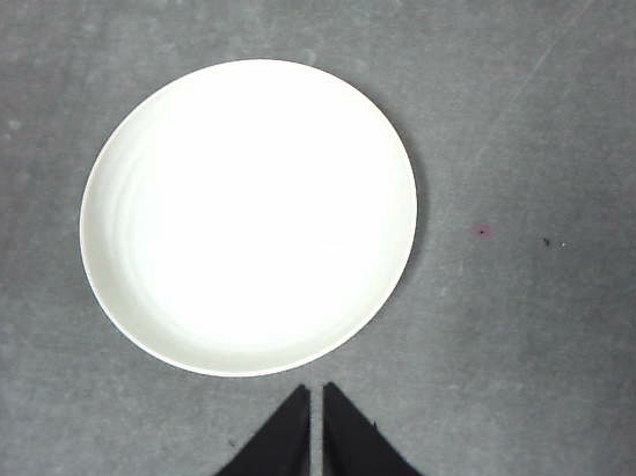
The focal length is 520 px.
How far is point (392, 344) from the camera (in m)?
0.31
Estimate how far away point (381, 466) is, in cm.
8.4
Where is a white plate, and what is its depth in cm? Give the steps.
Location: (249, 207)
Opposite edges: (81, 218), (415, 218)
Span in the image = 415 - 81 = 334 px
Actual span: about 20.1 cm
Distance = focal length * actual span / span in the image = 520 * 20.1 / 334 = 31.3 cm
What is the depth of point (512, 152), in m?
0.33
